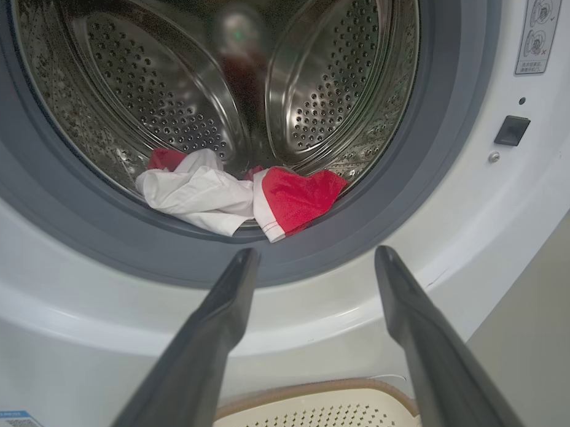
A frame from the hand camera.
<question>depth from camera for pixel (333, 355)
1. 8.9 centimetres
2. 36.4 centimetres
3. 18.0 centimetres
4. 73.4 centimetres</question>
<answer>2</answer>
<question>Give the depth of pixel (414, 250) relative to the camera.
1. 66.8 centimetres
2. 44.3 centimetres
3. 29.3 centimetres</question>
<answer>3</answer>
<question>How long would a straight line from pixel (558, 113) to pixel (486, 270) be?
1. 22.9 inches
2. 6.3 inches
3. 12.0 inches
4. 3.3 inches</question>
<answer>2</answer>
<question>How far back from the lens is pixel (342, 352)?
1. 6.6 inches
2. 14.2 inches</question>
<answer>2</answer>
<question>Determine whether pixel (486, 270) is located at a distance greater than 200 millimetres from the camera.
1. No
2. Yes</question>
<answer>2</answer>
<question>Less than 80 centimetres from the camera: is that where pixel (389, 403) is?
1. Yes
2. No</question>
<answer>1</answer>
